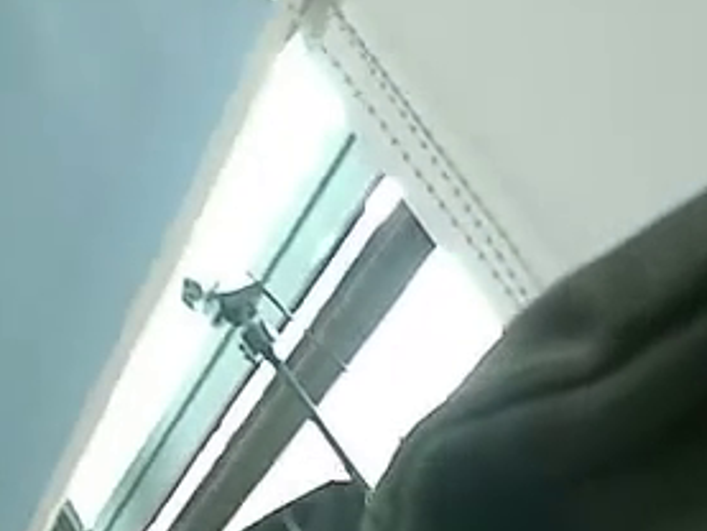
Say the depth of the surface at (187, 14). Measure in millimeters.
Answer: 928 millimeters
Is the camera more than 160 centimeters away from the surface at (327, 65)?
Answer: No
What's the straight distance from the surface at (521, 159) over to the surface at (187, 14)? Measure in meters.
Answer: 0.367 meters
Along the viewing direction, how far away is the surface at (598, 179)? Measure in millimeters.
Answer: 643 millimeters
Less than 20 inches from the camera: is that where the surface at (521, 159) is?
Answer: No
